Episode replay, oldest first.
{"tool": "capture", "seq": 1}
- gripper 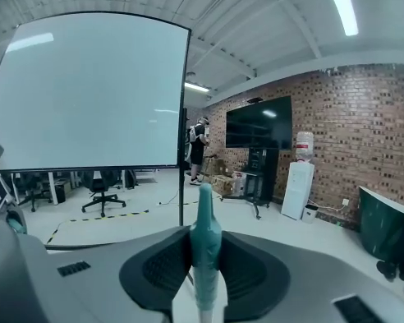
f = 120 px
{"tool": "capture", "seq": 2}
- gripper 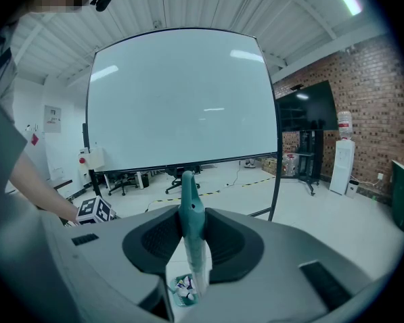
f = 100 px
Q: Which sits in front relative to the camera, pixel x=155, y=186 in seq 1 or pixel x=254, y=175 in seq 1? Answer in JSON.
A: {"estimate": "pixel x=254, y=175 in seq 1"}
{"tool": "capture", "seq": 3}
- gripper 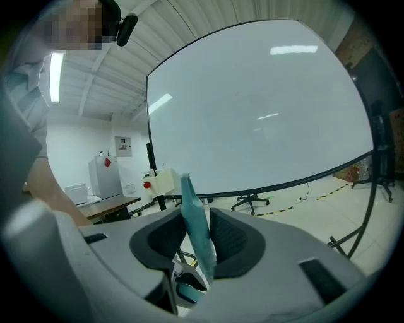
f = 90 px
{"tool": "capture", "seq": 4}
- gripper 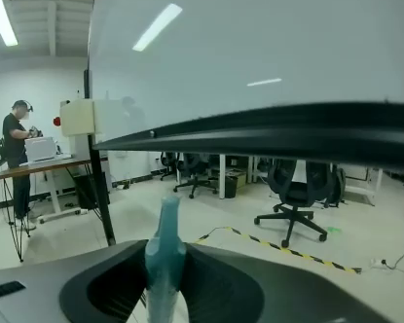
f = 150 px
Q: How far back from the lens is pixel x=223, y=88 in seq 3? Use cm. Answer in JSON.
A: {"estimate_cm": 31}
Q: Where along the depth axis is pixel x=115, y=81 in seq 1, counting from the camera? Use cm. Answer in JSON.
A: {"estimate_cm": 46}
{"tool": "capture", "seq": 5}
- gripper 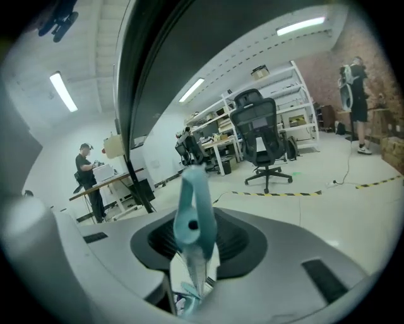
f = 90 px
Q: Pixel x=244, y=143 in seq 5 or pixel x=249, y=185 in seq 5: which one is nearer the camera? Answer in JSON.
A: {"estimate": "pixel x=244, y=143 in seq 5"}
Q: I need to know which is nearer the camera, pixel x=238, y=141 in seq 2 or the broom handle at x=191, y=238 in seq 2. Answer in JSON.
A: {"estimate": "broom handle at x=191, y=238 in seq 2"}
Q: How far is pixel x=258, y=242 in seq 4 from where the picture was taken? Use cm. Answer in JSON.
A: {"estimate_cm": 109}
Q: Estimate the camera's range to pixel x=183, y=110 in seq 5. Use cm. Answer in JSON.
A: {"estimate_cm": 370}
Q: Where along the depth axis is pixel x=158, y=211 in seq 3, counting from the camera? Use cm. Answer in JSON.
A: {"estimate_cm": 212}
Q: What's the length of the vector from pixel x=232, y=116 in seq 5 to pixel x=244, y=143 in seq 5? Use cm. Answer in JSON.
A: {"estimate_cm": 36}
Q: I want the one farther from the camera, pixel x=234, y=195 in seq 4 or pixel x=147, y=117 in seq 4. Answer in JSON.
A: {"estimate": "pixel x=234, y=195 in seq 4"}
